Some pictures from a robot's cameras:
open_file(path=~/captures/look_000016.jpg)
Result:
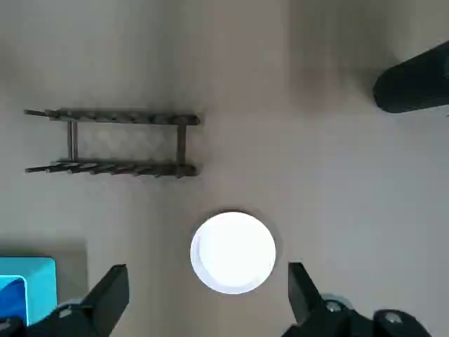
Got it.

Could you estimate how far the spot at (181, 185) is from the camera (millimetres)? 591 millimetres
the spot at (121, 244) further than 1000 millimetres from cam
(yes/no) No
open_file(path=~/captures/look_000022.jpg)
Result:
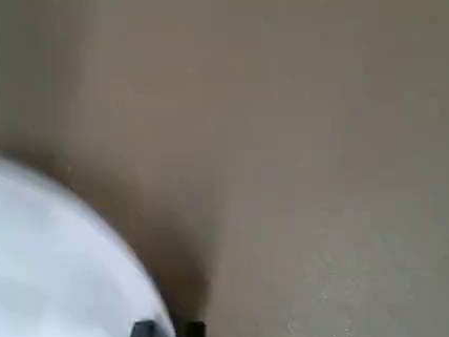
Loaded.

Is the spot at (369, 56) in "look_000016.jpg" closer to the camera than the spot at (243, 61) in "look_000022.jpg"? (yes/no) No
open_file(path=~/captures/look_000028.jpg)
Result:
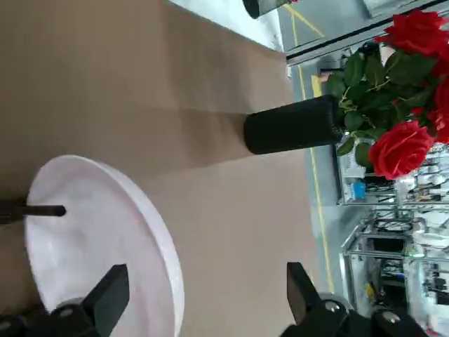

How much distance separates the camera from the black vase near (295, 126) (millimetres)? 521 millimetres
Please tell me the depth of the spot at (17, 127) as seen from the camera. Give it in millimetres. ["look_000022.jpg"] 148 millimetres
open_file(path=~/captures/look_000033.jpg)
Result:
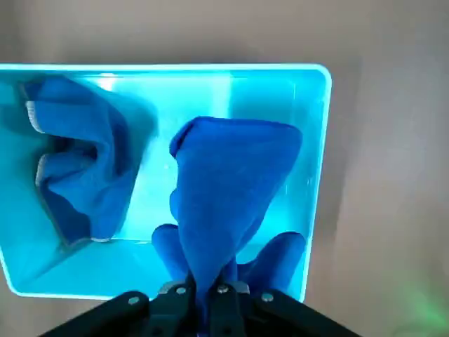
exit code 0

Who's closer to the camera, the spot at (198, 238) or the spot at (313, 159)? The spot at (198, 238)
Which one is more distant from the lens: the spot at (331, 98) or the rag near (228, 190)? The spot at (331, 98)
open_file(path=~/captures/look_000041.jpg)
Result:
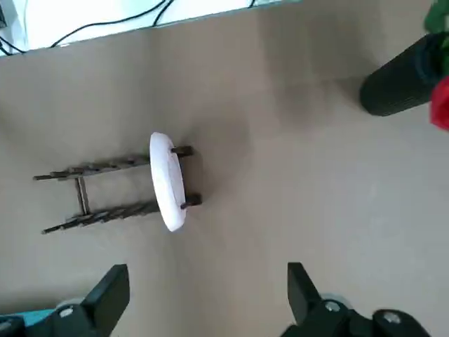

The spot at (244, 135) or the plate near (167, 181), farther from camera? The spot at (244, 135)
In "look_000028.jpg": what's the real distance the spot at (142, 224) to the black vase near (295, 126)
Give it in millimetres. 410 millimetres
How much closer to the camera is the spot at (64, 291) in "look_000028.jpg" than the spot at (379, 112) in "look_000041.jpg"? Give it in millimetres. 285 millimetres
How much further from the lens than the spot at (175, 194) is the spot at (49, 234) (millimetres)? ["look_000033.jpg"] 167 millimetres
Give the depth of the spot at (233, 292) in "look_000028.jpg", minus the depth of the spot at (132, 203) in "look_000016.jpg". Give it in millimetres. -82 millimetres
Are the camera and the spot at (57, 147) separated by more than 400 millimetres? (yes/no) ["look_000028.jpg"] No
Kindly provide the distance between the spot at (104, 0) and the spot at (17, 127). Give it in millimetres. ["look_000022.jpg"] 57 millimetres
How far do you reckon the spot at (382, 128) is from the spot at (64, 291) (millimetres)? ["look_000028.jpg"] 508 millimetres
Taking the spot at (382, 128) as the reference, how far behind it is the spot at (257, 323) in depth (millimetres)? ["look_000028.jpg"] 102 millimetres
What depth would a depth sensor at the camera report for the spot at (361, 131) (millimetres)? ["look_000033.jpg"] 322 millimetres
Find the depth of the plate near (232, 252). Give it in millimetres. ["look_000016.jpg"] 604 millimetres
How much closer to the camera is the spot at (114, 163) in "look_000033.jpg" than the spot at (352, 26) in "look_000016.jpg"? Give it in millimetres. 242 millimetres
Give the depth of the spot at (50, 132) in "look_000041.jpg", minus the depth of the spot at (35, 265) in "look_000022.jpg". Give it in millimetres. 483 millimetres
